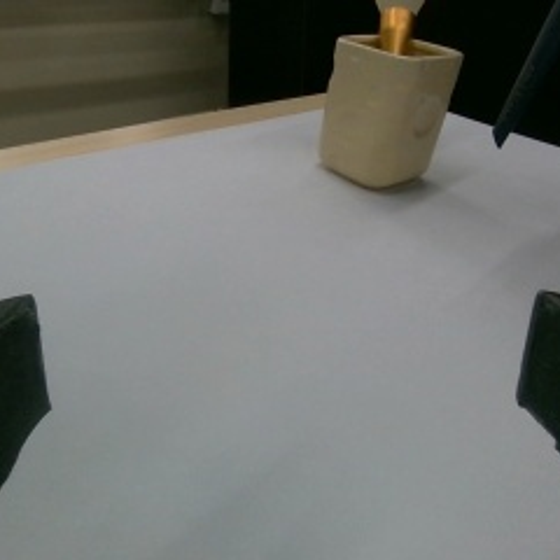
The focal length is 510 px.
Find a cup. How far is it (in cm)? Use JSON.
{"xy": [388, 110], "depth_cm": 38.9}
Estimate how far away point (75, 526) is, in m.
0.18
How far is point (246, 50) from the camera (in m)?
1.41
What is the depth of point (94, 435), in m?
0.21
